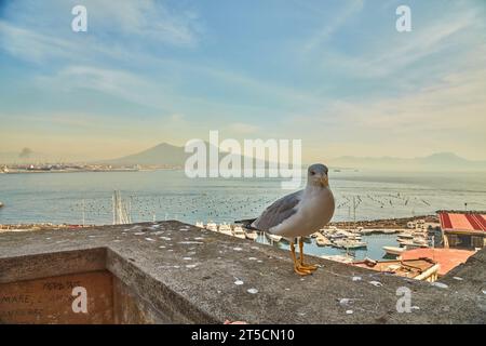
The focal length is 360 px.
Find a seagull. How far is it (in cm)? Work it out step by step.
Position in the image: (299, 214)
Opposite edges: (284, 237), (327, 169)
Apparent size = √((327 − 284)² + (237 − 169)²) = 80 px
True size ≈ 30.0 cm
Depth = focal length × true size / apparent size = 360 × 30.0 / 80 = 135.0 cm
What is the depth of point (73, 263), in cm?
161.8
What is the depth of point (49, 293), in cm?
158.7
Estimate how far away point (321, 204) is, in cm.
132.1
